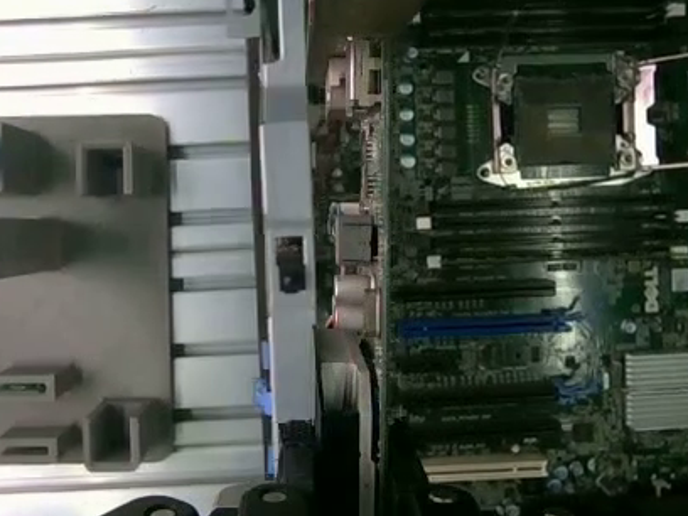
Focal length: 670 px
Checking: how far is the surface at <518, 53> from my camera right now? 38.2 cm.
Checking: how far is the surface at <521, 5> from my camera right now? 38.0 cm.
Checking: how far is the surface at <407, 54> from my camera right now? 37.8 cm.
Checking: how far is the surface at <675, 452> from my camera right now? 40.0 cm.
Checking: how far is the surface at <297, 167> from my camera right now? 23.1 cm.
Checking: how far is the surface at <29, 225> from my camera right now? 34.8 cm.
